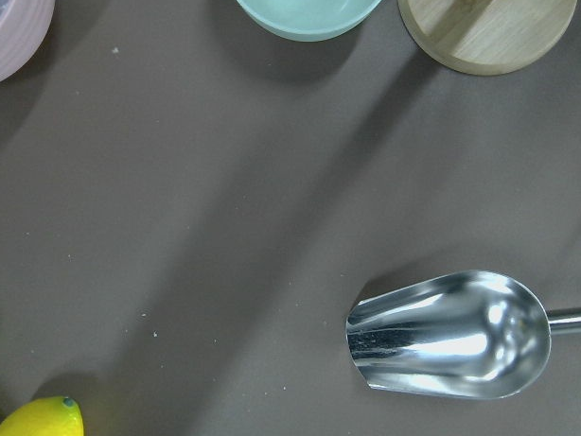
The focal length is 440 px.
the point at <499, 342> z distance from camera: 335 millimetres
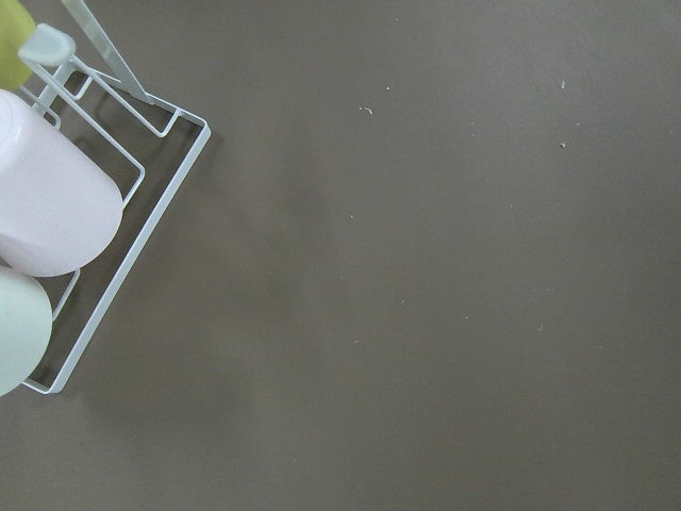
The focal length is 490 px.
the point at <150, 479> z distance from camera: 341 millimetres
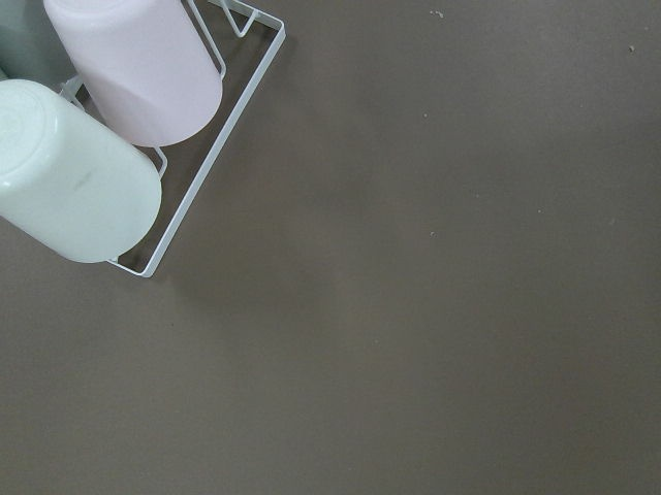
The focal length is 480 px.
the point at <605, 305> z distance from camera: 356 millimetres
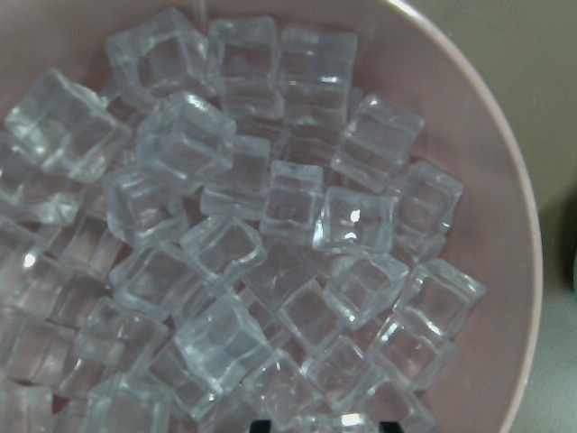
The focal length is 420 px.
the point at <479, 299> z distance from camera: 155 millimetres
